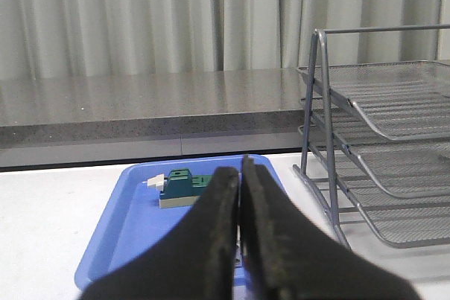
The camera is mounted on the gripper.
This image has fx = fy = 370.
Euclidean distance, fingertips → the rack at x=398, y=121 in centimetres? Round it. Number only.
36
